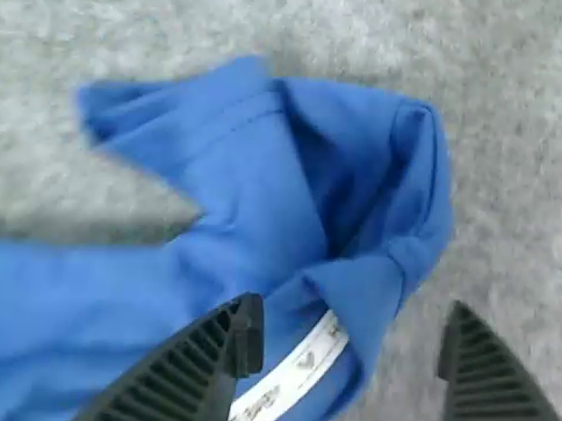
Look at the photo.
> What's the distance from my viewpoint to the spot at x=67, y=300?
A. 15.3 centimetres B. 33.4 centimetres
A.
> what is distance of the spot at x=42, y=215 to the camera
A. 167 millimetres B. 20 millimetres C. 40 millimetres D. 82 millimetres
A.
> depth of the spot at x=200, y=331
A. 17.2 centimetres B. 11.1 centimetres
B.
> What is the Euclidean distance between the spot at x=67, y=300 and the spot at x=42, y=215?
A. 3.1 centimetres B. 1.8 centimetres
A.
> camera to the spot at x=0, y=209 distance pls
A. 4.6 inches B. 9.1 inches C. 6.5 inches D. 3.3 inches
C.
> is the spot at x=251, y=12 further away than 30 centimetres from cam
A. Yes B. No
B.
